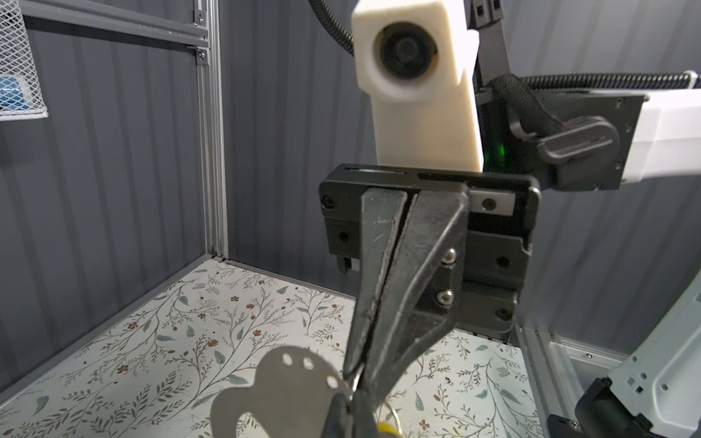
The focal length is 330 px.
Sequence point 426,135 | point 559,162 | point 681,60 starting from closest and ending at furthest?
point 426,135 → point 559,162 → point 681,60

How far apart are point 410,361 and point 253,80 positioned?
0.684 metres

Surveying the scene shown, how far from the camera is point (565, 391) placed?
554 mm

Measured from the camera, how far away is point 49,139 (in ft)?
1.481

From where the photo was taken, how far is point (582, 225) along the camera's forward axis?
0.603 metres

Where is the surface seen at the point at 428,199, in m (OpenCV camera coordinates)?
(0.033, -0.007, 0.138)

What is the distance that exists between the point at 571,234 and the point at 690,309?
0.312m

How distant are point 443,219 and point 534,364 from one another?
2.021ft

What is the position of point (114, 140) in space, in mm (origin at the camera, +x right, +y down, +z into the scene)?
(-393, -121, 543)

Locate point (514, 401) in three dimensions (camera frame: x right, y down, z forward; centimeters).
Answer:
(26.4, 27.5, 52.3)

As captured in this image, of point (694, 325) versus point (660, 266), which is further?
point (660, 266)

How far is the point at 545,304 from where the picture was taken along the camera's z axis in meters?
0.669

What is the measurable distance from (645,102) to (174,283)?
0.755 meters

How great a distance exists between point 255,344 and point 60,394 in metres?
0.264

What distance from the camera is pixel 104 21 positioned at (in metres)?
0.474

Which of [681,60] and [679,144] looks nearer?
[679,144]

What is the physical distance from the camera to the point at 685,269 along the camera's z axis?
0.579 metres

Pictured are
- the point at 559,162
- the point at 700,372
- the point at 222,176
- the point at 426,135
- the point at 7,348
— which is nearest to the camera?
the point at 426,135

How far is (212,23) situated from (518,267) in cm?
73.3

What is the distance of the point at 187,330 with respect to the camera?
0.571 m

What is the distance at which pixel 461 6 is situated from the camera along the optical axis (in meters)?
0.103

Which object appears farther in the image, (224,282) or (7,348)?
(224,282)

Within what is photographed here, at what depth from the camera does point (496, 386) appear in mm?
545
